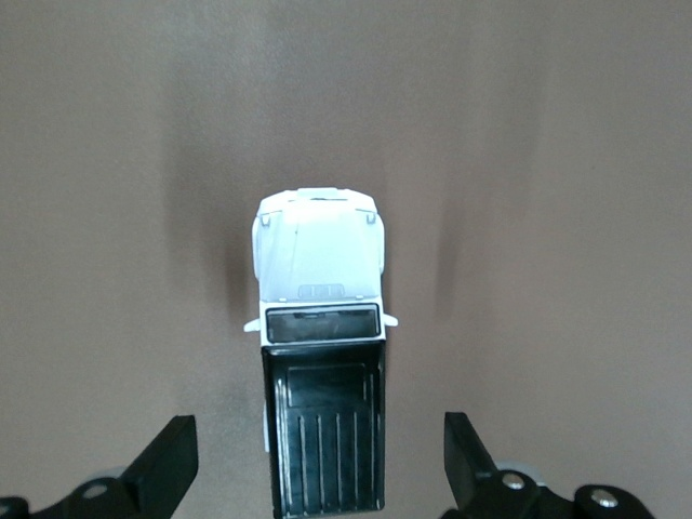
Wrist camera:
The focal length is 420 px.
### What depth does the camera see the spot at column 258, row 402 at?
7.8 inches.

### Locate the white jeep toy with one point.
column 321, row 358

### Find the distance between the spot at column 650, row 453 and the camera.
9.0 inches.

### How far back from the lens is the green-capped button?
Not in view.

